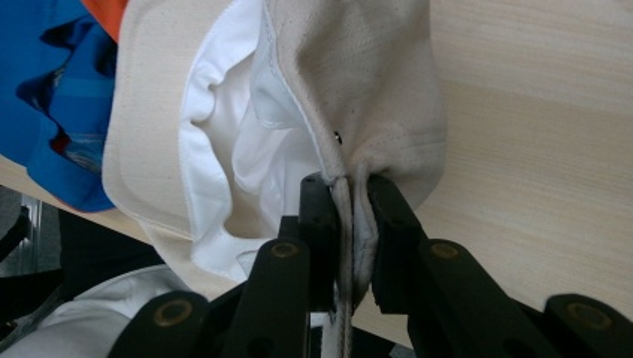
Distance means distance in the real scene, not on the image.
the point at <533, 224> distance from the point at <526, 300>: 51 millimeters.
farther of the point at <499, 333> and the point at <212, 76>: The point at <212, 76>.
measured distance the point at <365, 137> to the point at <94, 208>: 250 millimeters.
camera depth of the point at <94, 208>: 262 millimeters.
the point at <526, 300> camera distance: 209 millimeters.
